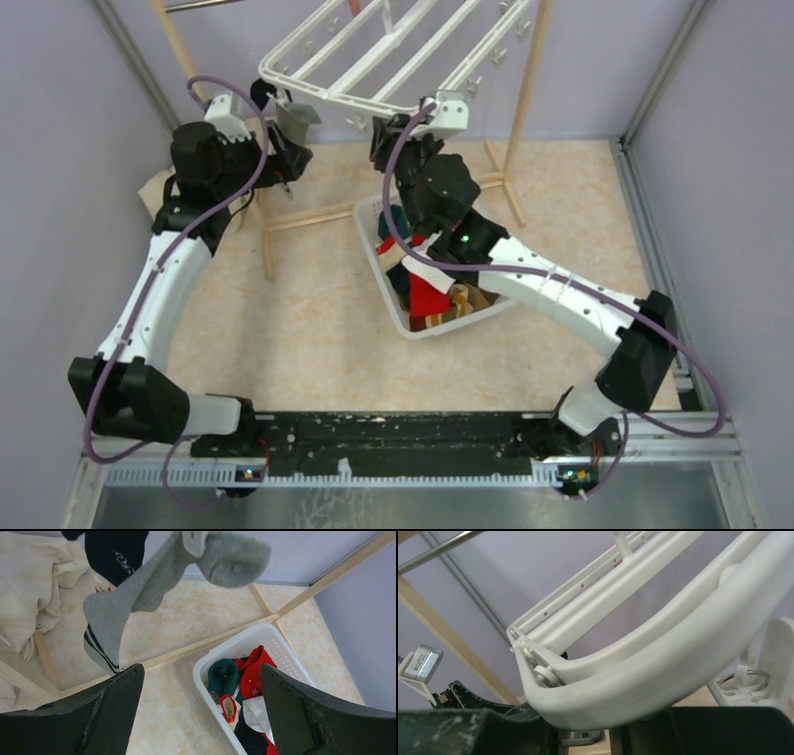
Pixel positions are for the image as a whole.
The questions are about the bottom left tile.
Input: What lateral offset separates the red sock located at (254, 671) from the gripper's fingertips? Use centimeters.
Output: Right by 12.2 cm.
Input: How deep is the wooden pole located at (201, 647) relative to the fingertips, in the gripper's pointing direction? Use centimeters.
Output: Approximately 23.3 cm.
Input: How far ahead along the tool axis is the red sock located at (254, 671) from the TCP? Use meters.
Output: Approximately 0.167 m.
